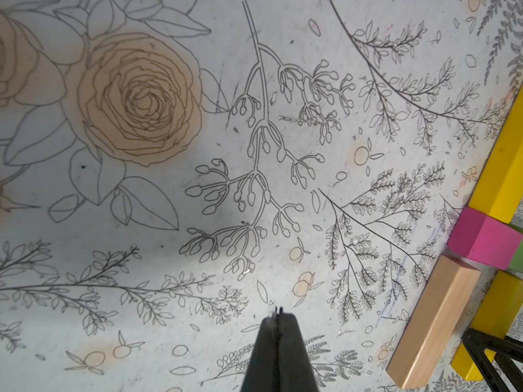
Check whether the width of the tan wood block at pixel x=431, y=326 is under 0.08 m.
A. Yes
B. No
A
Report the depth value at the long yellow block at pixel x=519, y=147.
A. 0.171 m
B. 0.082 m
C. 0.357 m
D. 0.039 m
A
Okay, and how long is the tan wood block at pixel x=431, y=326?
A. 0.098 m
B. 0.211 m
A
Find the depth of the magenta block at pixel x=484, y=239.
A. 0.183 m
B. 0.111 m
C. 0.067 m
A
